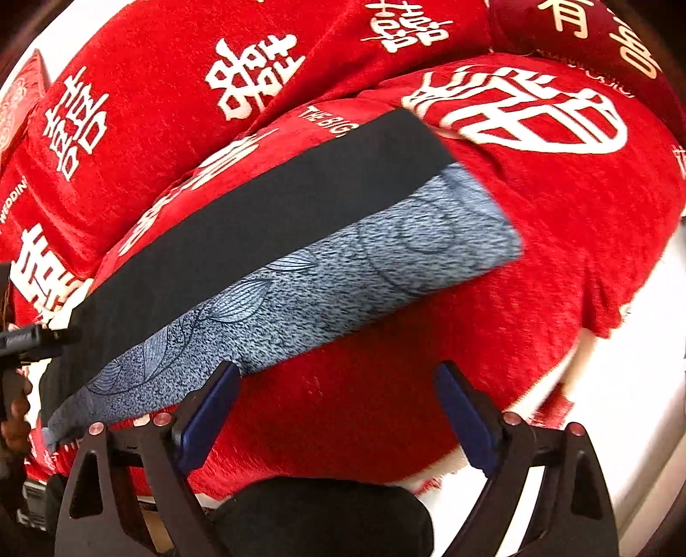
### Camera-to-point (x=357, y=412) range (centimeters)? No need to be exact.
around 11 cm

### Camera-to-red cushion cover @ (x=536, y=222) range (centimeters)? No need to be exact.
around 14 cm

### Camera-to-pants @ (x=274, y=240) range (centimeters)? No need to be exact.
around 15 cm

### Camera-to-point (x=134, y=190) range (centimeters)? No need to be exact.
around 41 cm

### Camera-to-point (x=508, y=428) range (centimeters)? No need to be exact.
around 6 cm

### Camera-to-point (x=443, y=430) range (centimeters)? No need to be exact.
around 10 cm

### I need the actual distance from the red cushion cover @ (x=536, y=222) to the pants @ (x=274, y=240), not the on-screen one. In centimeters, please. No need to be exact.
around 17 cm

